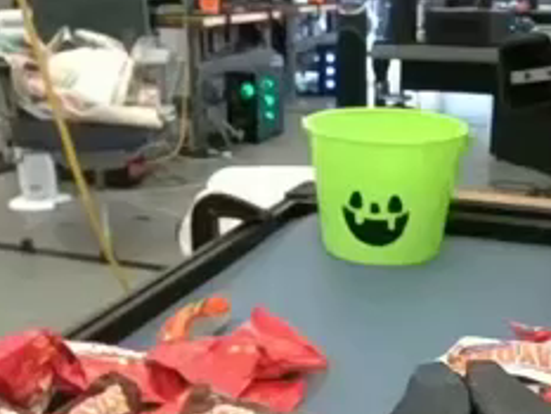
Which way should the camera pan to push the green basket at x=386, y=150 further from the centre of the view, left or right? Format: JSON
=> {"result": "left"}
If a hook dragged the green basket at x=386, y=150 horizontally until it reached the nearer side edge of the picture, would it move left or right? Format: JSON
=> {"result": "right"}
